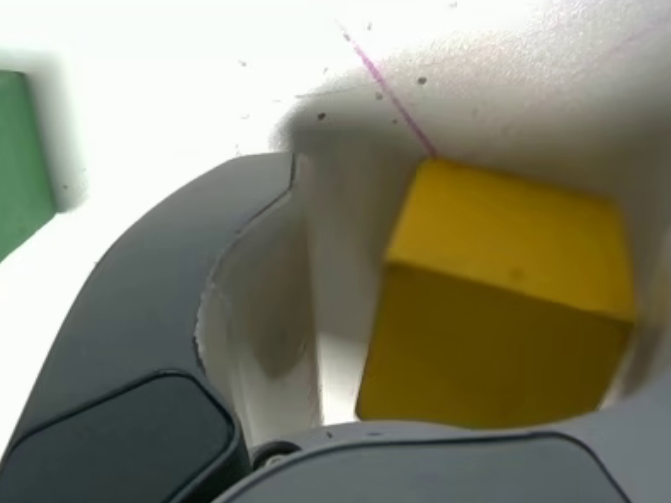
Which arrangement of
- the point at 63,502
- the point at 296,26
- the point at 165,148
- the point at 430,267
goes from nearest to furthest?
the point at 63,502
the point at 430,267
the point at 296,26
the point at 165,148

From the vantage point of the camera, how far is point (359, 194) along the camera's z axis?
14.9cm

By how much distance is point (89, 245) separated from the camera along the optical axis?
0.179 metres

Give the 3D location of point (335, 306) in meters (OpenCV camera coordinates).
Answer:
(0.000, 0.014, 0.168)

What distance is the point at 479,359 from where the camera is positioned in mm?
113

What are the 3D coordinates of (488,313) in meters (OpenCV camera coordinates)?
(0.025, 0.010, 0.110)

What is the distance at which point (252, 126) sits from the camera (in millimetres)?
146

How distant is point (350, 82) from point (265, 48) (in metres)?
0.019

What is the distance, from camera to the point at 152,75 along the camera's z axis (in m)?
0.146

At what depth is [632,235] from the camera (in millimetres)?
138

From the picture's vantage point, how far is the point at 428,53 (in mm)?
128

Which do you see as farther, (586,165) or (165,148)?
(165,148)

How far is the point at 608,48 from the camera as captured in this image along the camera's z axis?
12.0 centimetres

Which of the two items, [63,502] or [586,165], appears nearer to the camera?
[63,502]

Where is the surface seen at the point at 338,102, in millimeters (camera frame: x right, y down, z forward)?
(1, -31, 138)

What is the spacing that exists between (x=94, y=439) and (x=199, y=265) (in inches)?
1.07

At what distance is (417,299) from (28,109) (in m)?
0.108

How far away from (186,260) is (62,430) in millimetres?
28

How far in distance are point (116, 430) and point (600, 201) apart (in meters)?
0.103

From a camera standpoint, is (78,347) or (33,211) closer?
(78,347)

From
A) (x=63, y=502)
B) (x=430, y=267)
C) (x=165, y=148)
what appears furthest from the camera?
(x=165, y=148)

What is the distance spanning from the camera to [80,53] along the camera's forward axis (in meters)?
0.148

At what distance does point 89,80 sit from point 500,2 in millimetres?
93
